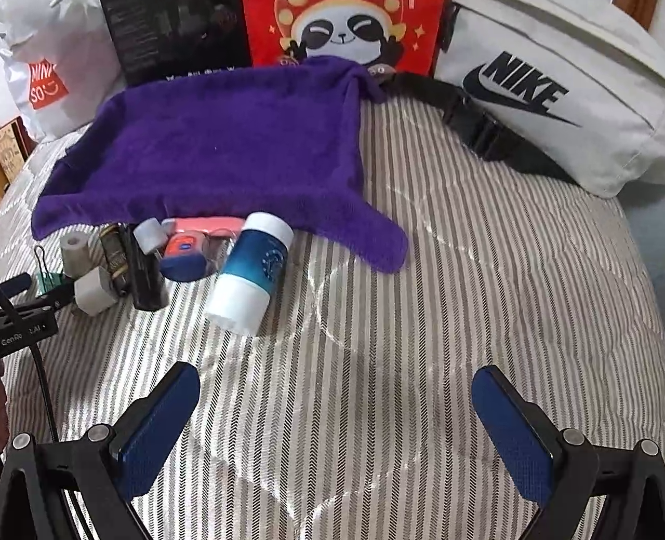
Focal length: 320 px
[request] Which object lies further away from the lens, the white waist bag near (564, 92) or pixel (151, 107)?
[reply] Pixel (151, 107)
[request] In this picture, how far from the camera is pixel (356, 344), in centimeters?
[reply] Roughly 19.5 centimeters
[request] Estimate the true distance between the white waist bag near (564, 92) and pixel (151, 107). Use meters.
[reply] Roughly 0.483 meters
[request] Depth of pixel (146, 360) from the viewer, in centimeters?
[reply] Roughly 18.9 centimeters
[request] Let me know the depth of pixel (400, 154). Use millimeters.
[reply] Roughly 285 millimeters
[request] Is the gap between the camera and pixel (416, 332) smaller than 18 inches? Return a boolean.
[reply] True
